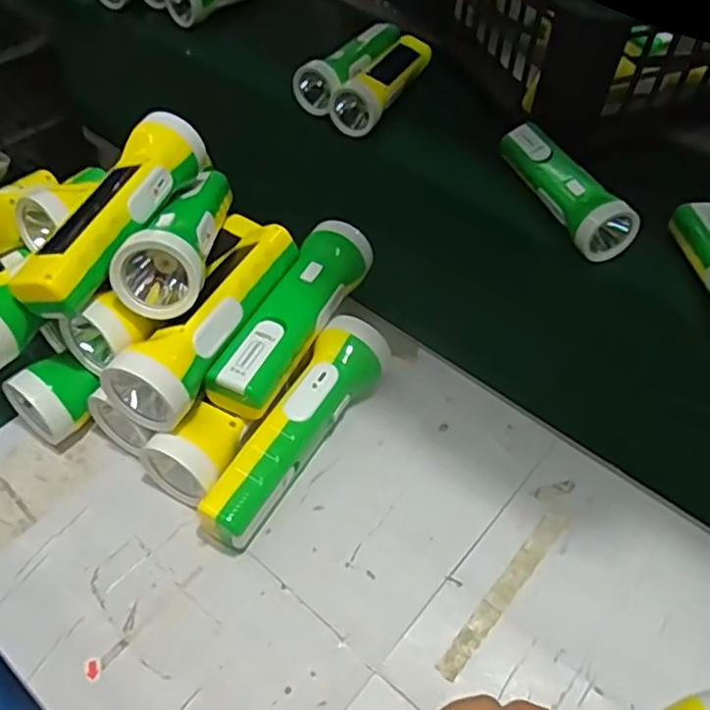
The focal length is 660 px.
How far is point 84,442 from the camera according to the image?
0.456m

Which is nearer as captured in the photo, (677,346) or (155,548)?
(155,548)

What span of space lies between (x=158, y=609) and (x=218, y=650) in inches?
1.79

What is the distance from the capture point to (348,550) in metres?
0.410

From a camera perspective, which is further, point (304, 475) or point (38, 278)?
point (304, 475)

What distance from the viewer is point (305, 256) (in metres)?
0.479

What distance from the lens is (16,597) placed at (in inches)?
15.39

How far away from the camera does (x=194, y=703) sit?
35.7 cm

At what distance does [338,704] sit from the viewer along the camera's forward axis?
35.7cm

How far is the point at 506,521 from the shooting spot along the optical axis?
423 millimetres

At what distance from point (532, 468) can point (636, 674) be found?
0.133m

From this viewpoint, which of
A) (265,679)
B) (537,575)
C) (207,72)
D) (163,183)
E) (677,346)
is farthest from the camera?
(207,72)

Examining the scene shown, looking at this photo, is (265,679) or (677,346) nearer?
(265,679)

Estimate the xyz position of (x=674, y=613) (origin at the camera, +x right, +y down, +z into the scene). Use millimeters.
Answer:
(187, 151, 387)

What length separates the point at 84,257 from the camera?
1.297 feet

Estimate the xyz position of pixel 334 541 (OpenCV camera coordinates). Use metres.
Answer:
(-0.013, 0.117, 0.414)

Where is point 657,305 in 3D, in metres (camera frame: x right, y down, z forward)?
(0.267, -0.044, 0.585)

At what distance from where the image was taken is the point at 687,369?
0.539 metres

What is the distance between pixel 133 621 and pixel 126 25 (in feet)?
2.406

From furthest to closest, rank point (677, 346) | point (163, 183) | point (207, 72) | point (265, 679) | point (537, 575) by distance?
point (207, 72) > point (677, 346) > point (163, 183) > point (537, 575) > point (265, 679)

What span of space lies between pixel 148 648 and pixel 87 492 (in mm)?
112

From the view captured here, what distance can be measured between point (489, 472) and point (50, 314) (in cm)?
29.9

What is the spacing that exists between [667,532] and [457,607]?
0.145 m
